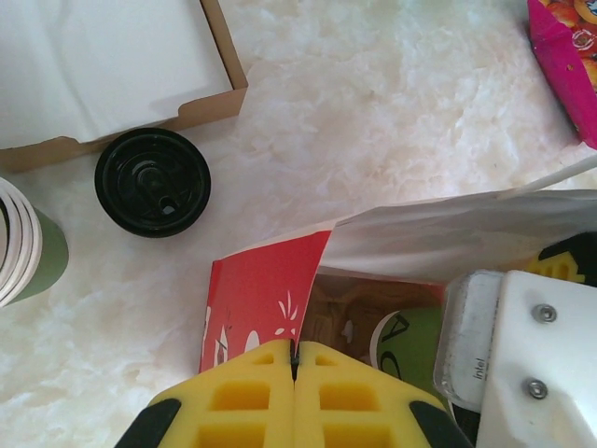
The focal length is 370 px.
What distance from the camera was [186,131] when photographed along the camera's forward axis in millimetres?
348

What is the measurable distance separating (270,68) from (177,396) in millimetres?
369

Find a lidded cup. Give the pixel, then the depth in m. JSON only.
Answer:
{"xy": [152, 182], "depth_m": 0.314}

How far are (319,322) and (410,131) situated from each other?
240 mm

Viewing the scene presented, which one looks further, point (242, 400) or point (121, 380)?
point (121, 380)

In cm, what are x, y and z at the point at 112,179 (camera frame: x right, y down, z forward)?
(-14.4, -3.8, 29.3)

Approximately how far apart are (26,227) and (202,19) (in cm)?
25.5

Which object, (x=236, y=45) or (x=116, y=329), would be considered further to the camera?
(x=236, y=45)

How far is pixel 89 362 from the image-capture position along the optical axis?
0.301m

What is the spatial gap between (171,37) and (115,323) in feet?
0.853

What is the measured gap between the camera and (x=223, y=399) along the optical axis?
2.82 inches

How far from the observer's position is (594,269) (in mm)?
143

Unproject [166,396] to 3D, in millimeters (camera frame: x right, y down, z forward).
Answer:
(-23, 31, 66)

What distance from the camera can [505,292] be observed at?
0.335ft

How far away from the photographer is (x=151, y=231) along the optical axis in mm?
297

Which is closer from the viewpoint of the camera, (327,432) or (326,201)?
(327,432)

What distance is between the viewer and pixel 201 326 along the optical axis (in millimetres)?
329

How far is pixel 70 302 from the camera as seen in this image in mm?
303
